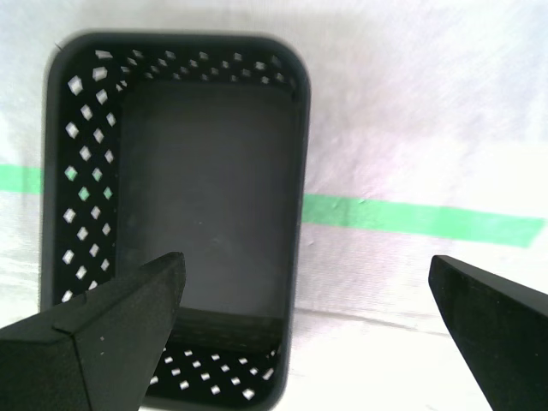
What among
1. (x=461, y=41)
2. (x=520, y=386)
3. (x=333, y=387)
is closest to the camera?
(x=520, y=386)

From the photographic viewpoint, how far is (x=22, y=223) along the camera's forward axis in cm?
23.9

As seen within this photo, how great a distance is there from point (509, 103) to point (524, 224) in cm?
7.5

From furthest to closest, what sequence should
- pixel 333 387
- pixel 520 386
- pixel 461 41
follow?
pixel 333 387, pixel 461 41, pixel 520 386

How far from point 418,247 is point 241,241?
11.4 cm

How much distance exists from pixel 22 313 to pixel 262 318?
0.596 feet

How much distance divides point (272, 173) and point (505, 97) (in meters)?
0.149

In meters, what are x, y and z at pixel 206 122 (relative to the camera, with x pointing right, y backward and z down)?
(-0.048, -0.216, -0.056)

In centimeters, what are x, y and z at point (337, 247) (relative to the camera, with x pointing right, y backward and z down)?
(3.7, -21.6, 2.6)

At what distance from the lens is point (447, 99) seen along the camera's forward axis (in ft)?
0.661

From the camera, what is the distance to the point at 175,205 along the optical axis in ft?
0.733

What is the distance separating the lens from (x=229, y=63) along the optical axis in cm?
18.3

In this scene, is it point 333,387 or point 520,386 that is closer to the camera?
point 520,386

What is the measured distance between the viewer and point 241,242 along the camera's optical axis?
220mm

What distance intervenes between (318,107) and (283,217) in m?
0.074

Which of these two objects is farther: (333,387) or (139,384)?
(333,387)

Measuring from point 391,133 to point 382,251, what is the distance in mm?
75

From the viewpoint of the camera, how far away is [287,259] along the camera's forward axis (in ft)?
0.715

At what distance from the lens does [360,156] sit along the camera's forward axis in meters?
0.210

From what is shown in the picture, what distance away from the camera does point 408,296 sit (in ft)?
0.699

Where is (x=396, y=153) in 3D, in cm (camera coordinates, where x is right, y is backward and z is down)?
(7.3, -20.7, -3.3)

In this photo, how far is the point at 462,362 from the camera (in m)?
0.212

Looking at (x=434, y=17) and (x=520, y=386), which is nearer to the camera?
(x=520, y=386)
